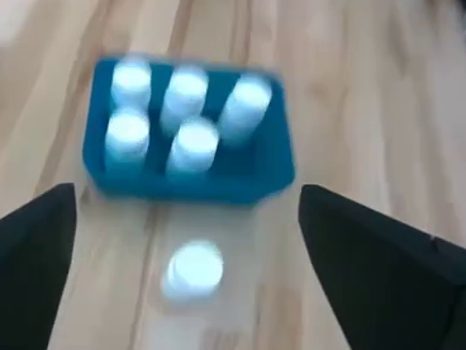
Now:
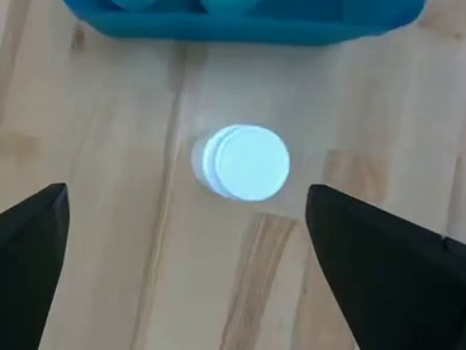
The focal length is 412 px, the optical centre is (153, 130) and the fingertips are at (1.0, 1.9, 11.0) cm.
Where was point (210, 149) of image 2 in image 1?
[171, 266]
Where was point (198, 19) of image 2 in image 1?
[165, 182]
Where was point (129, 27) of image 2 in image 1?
[122, 187]
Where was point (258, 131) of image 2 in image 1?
[202, 249]
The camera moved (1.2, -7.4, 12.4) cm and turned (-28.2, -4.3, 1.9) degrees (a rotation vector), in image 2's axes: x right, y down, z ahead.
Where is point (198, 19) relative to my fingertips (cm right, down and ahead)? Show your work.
Same point in image 1: (165, 182)
Lens distortion: small
With the camera's turn undone = (165, 182) rotated by (28.2, 4.3, -1.9) degrees = (197, -30)
Disparity in y = -30 − 19 = -49 px
Pixels from centre = -30 − 130 = -160 px
Depth = (focal length × move down − pixels from centre × move ahead) / disparity = (412 × (-7.4) − (-160) × 12.4) / (-49) = (-3048.8 − (-1984)) / (-49) = -1064.8 / (-49) = 21.7 cm
Right of the camera = (x − centre x) × depth / focal length = (198 − 153) × 21.7 / 412 = 2.4 cm
Down from the camera = (y − centre y) × depth / focal length = (19 − 130) × 21.7 / 412 = -5.8 cm
From the fingertips = (right, down, depth) − fingertips = (2.4, -5.8, 21.7) − (1.0, 1.9, 11.0) = (1.4, -7.7, 10.7) cm
Between the fingers? no
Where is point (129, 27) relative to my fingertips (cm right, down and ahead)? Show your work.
Same point in image 1: (122, 187)
Lens distortion: small
With the camera's turn undone = (122, 187) rotated by (28.2, 4.3, -1.9) degrees = (151, -22)
Disparity in y = -22 − 27 = -49 px
Pixels from centre = -22 − 130 = -152 px
Depth = (focal length × move down − pixels from centre × move ahead) / disparity = (412 × (-7.4) − (-152) × 12.4) / (-49) = (-3048.8 − (-1884.8)) / (-49) = -1164 / (-49) = 23.8 cm
Right of the camera = (x − centre x) × depth / focal length = (129 − 153) × 23.8 / 412 = -1.4 cm
Down from the camera = (y − centre y) × depth / focal length = (27 − 130) × 23.8 / 412 = -6.0 cm
From the fingertips = (right, down, depth) − fingertips = (-1.4, -6.0, 23.8) − (1.0, 1.9, 11.0) = (-2.4, -7.9, 12.8) cm
Between the fingers? no
